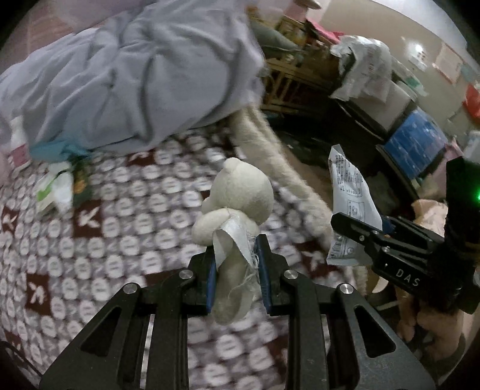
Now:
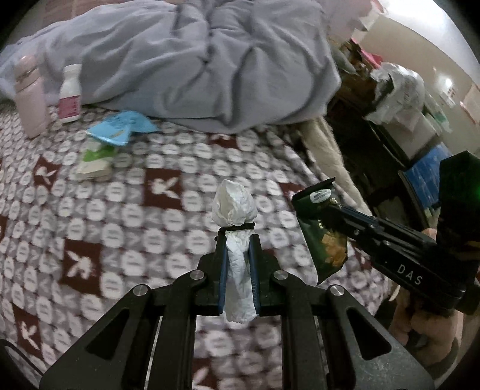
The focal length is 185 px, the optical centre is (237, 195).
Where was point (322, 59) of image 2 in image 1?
[233, 43]
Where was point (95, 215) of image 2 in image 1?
[42, 251]
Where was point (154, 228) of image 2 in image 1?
[81, 257]
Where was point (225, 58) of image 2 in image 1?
[125, 77]
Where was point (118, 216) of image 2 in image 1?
[57, 250]
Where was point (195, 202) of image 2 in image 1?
[113, 228]
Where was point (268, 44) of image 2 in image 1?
[165, 47]
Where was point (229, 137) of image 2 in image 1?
[147, 154]
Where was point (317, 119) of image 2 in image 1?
[248, 109]
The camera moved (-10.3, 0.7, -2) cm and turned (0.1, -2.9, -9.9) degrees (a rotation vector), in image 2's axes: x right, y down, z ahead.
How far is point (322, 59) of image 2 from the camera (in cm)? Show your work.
In image 1: (233, 43)
Lens distortion: too large to triangulate
Depth ~ 23.2 cm
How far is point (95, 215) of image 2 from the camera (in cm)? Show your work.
In image 1: (42, 251)
Lens distortion: too large to triangulate
Depth ~ 16.5 cm
